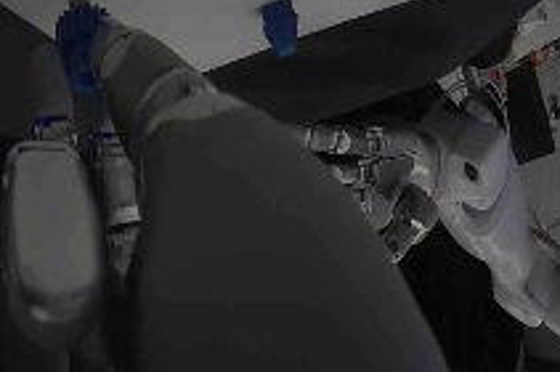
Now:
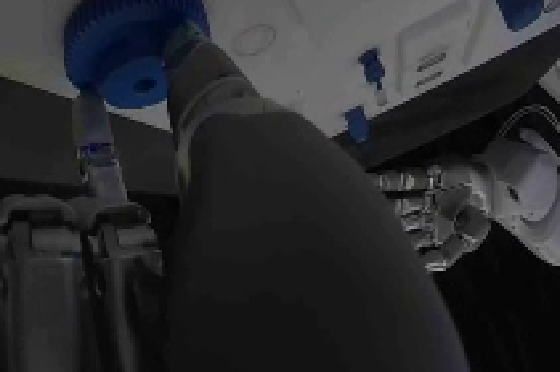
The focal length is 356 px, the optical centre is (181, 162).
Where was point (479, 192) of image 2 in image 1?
[422, 168]
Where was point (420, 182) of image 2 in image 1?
[357, 145]
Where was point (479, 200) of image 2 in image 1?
[422, 178]
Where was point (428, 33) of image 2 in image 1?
out of view
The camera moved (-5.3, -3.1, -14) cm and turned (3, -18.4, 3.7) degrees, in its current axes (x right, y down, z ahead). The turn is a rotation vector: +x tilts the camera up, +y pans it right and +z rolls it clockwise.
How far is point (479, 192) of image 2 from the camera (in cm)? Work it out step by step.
In image 1: (422, 168)
Lens distortion: too large to triangulate
Estimated depth ≈ 35.1 cm
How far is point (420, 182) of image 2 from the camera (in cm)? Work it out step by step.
In image 1: (357, 145)
Lens distortion: too large to triangulate
Estimated depth ≈ 34.5 cm
